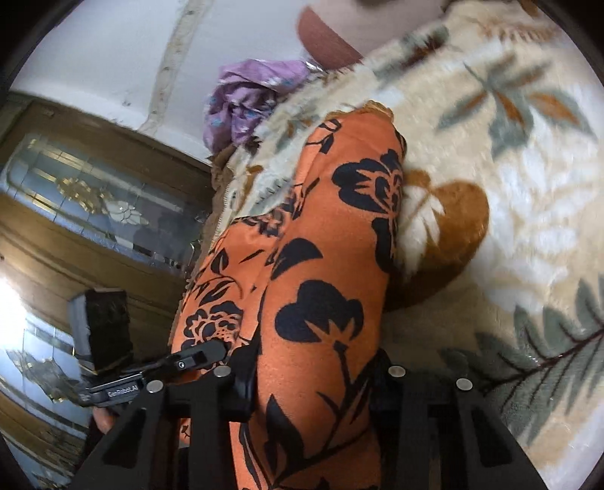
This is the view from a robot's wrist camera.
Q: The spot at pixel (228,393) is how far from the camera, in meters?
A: The depth is 0.074 meters.
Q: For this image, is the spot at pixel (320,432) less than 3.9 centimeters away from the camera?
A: No.
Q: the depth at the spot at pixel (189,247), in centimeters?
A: It's 104.0 centimeters away.
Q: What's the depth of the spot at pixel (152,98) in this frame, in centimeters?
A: Close to 65.2 centimeters.
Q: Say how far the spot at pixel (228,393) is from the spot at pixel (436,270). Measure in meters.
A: My estimate is 0.129 meters.
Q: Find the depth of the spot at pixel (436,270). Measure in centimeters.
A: Close to 12.4 centimeters.
